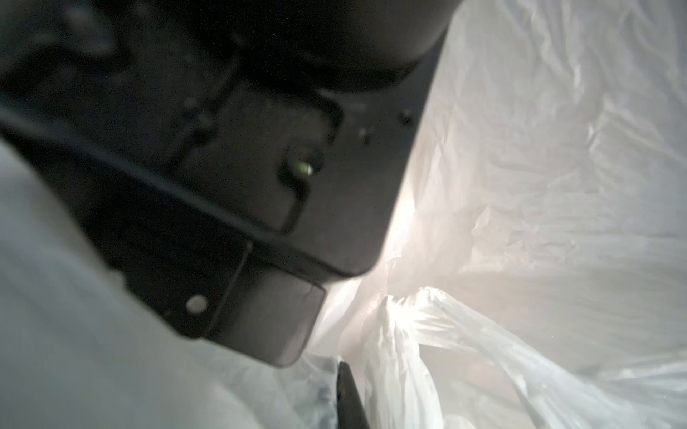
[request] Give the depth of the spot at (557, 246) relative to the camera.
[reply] 6.0 inches
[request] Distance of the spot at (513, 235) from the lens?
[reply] 6.2 inches
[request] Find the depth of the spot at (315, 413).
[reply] 3.0 inches
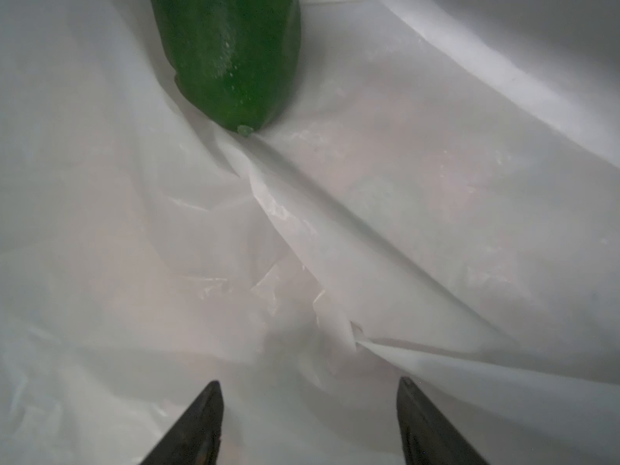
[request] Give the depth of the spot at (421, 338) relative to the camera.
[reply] 4.6 inches
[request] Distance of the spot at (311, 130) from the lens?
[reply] 5.5 inches
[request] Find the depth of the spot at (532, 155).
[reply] 4.9 inches
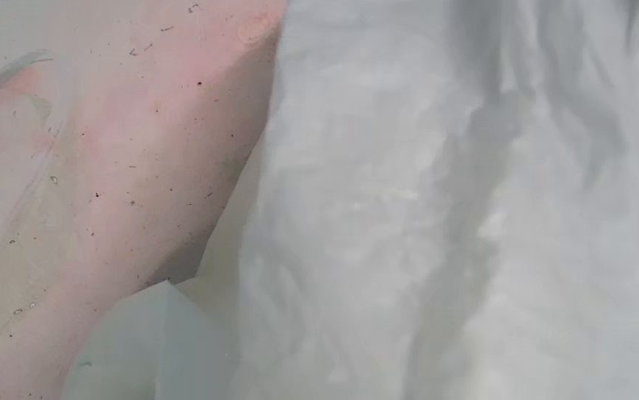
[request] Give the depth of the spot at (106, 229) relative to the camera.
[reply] 12.7 inches
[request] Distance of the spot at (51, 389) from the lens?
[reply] 10.9 inches
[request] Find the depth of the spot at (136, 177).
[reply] 13.4 inches
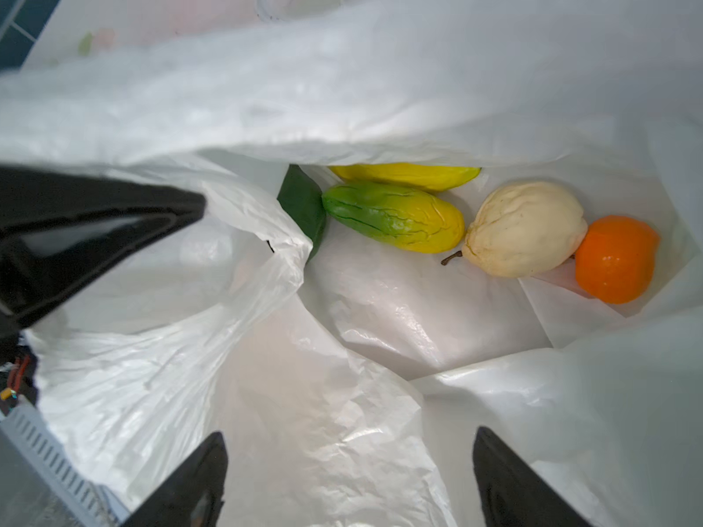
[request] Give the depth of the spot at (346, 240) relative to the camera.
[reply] 11.7 inches
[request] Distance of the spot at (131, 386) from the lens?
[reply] 4.6 inches
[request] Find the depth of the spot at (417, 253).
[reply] 11.1 inches
